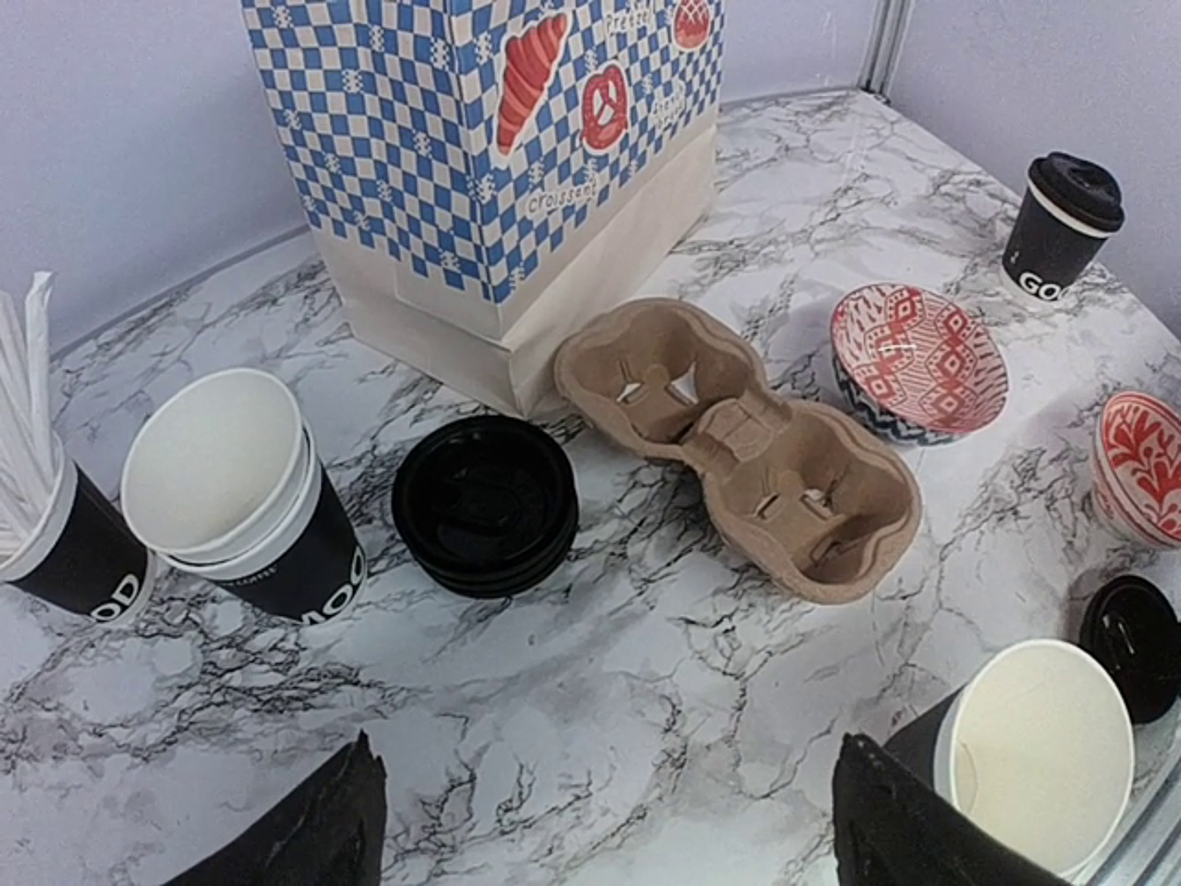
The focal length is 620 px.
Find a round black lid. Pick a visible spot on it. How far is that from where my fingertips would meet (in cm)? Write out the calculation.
Where the fingertips would meet: at (608, 779), depth ≈ 9.3 cm
Round black lid: at (486, 499), depth ≈ 31.4 cm
Ahead = object depth - fingertip depth = 31.4 - 9.3 = 22.1 cm
Right of the fingertips ≈ -6.0 cm
Down from the fingertips ≈ -3.1 cm
Distance = √(ahead² + right² + down²) = √(22.1² + (-6.0)² + (-3.1)²) = 23.1 cm
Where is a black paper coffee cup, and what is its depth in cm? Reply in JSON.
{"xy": [80, 562], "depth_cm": 24.6}
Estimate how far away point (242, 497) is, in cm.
26.3
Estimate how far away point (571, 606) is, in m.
0.312
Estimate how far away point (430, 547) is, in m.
0.281
